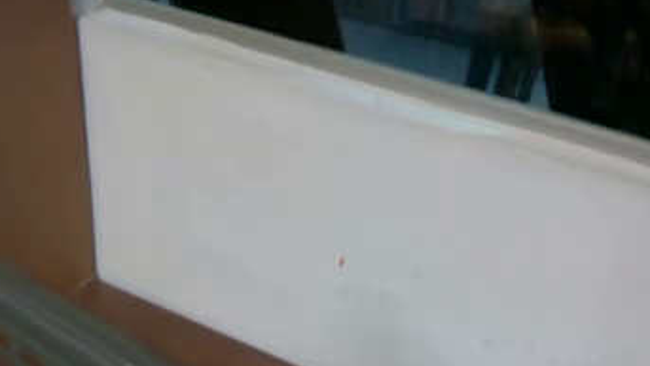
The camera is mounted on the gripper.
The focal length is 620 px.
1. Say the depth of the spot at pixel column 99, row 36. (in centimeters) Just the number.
72.1
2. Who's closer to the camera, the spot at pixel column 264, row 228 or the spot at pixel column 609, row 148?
spot at pixel column 609, row 148
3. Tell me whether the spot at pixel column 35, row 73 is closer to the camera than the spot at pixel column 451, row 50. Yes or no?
no
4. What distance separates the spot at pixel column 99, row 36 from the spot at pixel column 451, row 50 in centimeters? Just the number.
39.7
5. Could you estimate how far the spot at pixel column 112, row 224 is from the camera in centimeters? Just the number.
82.8
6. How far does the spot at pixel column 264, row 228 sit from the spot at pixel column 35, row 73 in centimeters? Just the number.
29.2
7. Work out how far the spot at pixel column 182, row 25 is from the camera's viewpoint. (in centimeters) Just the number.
69.2
